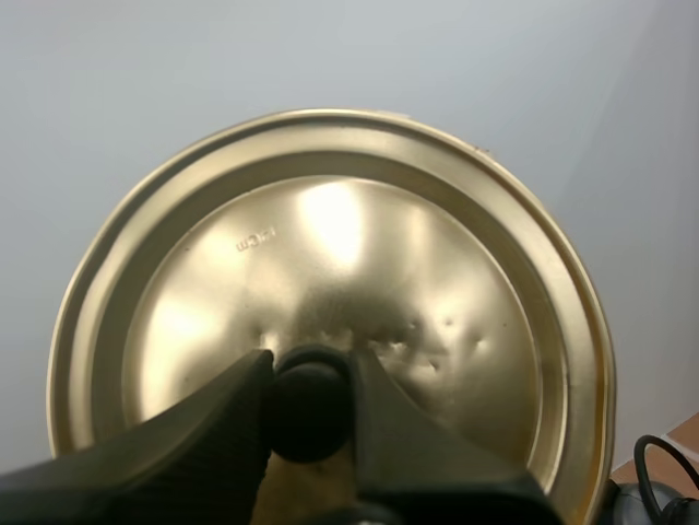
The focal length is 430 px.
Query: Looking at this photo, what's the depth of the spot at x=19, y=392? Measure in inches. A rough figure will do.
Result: The depth is 15 inches.
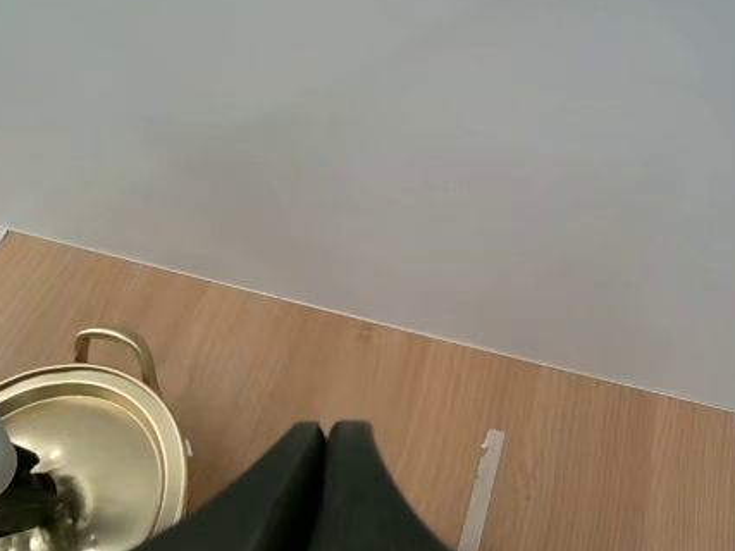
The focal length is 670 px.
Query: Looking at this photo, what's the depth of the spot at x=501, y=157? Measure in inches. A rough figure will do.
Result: The depth is 13 inches.
